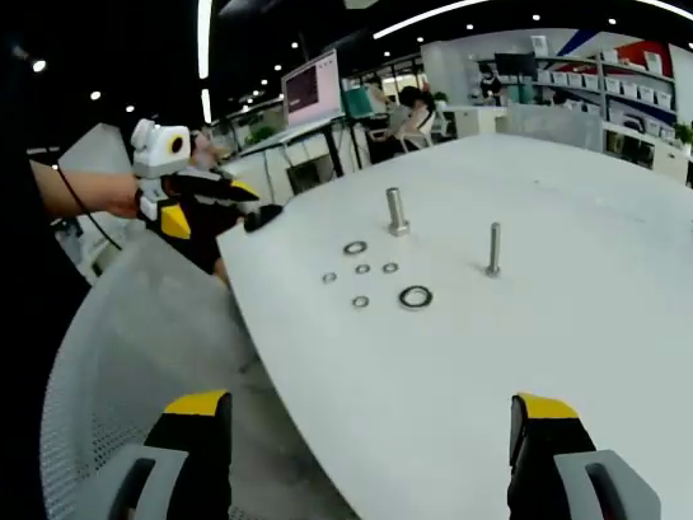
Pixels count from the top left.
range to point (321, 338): 0.245 metres
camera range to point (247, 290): 0.354 metres
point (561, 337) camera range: 0.166 metres
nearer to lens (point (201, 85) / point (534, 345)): point (534, 345)
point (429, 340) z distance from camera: 0.211 metres
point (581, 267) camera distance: 0.218 metres
